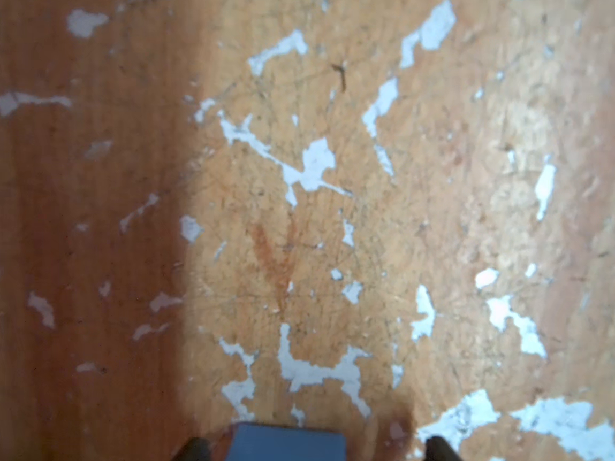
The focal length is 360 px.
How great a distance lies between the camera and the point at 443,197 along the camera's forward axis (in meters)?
0.090

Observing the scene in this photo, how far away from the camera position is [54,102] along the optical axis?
0.303 feet

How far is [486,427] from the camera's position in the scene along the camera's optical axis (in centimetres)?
9.9

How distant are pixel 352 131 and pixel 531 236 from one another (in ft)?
0.169

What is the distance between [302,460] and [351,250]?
53mm

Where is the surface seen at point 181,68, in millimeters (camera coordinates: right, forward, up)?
(-30, 89, 36)

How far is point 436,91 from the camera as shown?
0.282 ft

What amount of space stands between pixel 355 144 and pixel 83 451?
0.117m

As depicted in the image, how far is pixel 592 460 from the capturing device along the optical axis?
0.323 ft

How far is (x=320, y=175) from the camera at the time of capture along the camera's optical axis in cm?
9.1

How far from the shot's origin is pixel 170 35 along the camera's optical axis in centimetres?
8.8

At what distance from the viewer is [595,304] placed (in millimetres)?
91

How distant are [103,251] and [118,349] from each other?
2.7cm

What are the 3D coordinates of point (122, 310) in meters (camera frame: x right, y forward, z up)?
(-0.051, 0.100, -0.021)

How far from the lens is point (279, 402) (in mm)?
102

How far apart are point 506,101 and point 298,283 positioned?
2.55 inches

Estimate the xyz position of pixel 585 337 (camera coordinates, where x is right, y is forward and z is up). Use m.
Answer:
(0.074, 0.093, -0.027)
